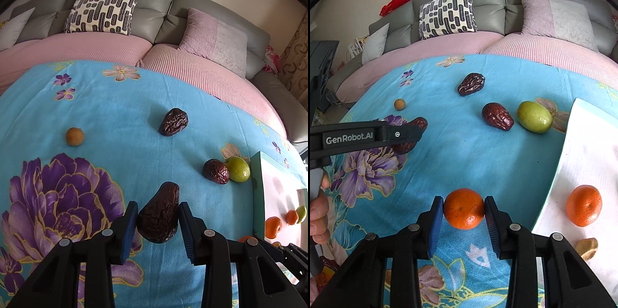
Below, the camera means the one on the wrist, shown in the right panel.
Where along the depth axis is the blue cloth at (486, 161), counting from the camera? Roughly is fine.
Depth: 0.17 meters.

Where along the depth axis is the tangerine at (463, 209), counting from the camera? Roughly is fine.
Depth: 0.11 meters.

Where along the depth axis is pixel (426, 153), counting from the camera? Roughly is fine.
Depth: 0.19 meters.

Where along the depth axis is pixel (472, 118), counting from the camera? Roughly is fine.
Depth: 0.21 meters.

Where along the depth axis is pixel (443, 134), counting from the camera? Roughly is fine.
Depth: 0.20 meters.

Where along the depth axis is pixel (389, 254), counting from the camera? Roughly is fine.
Depth: 0.06 meters.

